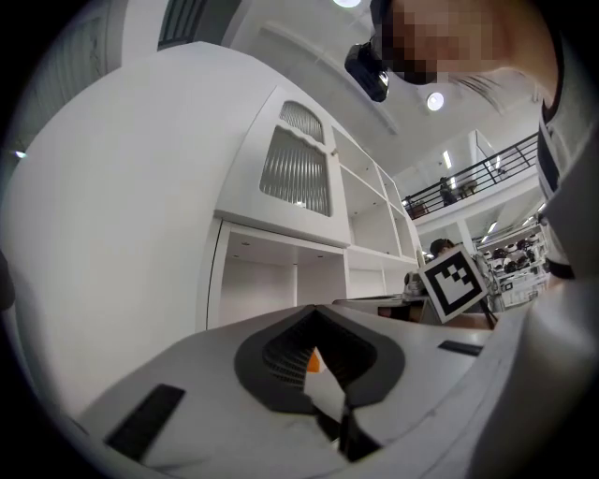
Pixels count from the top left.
- how far away is the point at (211, 274) from the camera in this shot
(Unit: inches)
= 6.9
- Camera distance of the point at (210, 301)? (Unit: inches)
= 6.4
- Find the distance between the point at (214, 259) and the point at (211, 274). (Unit: inches)
= 0.9
